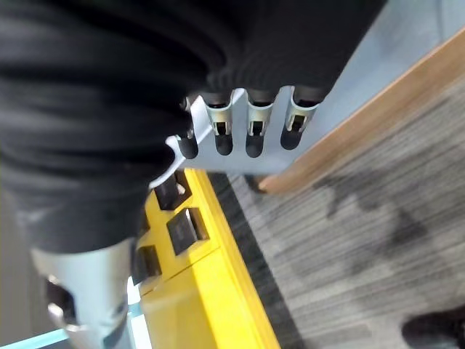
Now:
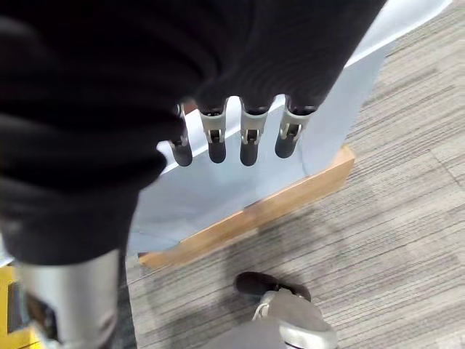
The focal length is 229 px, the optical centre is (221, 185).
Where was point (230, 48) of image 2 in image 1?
on the gripper
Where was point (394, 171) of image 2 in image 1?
out of view
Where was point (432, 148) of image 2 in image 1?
out of view
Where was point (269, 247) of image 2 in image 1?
[400, 155]
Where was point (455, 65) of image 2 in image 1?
out of view
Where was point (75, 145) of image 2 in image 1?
on the gripper
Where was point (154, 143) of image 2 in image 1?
on the gripper
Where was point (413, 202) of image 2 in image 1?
out of view
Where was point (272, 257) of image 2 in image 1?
[406, 165]
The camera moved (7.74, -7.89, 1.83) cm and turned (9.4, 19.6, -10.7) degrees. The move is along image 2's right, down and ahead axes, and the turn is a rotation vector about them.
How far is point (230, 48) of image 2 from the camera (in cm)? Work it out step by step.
In image 1: it moves with the camera, so can't triangulate
Depth ≈ 6.2 cm
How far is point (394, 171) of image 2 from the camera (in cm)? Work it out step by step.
In image 1: out of view, so can't triangulate
Depth ≈ 56.9 cm
